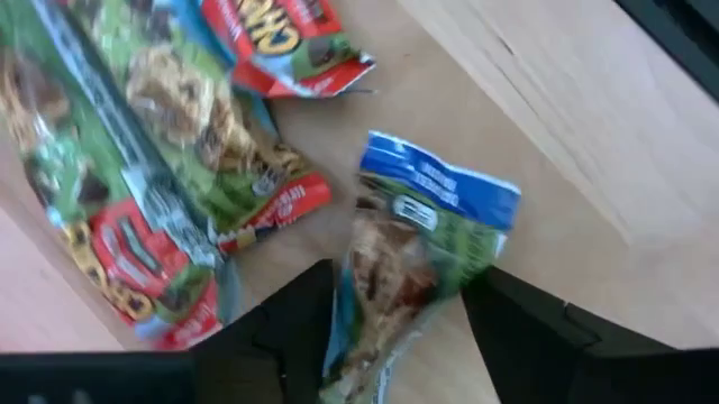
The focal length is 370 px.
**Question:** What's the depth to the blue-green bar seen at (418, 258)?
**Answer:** Roughly 82 millimeters.

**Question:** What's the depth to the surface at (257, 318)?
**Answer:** Roughly 69 millimeters.

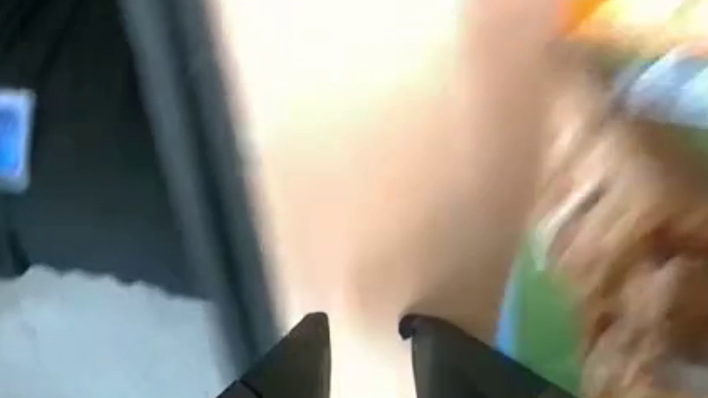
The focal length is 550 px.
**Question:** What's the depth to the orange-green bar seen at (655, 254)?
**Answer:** Roughly 105 millimeters.

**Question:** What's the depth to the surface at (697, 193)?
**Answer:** Roughly 101 millimeters.

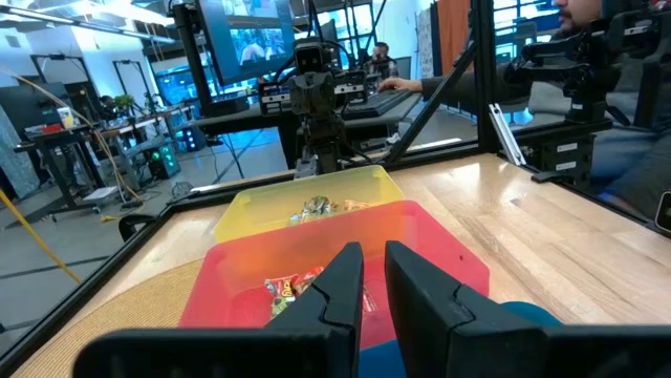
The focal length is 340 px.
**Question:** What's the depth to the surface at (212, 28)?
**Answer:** Roughly 1114 millimeters.

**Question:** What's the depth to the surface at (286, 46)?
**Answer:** Roughly 1619 millimeters.

